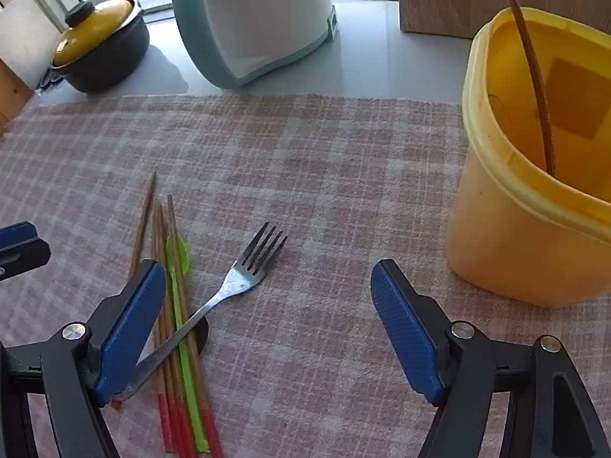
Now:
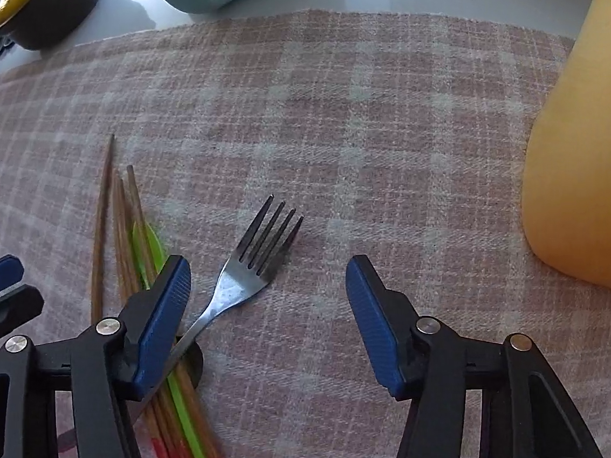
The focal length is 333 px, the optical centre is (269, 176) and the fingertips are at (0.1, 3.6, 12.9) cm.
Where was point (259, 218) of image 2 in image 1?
[257, 238]
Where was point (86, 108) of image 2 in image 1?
[132, 149]
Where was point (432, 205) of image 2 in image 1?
[378, 235]
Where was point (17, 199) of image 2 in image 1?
[64, 212]
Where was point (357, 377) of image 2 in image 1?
[316, 350]
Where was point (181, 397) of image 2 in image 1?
[187, 360]
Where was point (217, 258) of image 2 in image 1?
[226, 263]
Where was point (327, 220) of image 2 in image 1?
[303, 241]
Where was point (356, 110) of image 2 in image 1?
[332, 169]
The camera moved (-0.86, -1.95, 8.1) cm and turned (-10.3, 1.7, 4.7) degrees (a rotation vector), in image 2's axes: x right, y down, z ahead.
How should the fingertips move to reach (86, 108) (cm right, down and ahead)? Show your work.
Same point in image 1: (132, 149)
Lens distortion: too large to triangulate
Depth ≈ 25.0 cm
Right of the camera ≈ -15.7 cm
Down from the camera ≈ -5.8 cm
From the fingertips = (right, down, depth) - fingertips = (-15.7, -5.8, 25.0) - (0.1, 3.6, 12.9) = (-15.8, -9.4, 12.1) cm
Between the fingers? no
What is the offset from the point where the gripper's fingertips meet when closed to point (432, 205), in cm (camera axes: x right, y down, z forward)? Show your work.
Same point in image 1: (378, 235)
Lens distortion: too large to triangulate
Depth ≈ 14.9 cm
Right of the camera ≈ 8.0 cm
Down from the camera ≈ 1.5 cm
From the fingertips = (right, down, depth) - fingertips = (8.0, 1.5, 14.9) - (0.1, 3.6, 12.9) = (7.9, -2.1, 2.0) cm
Between the fingers? no
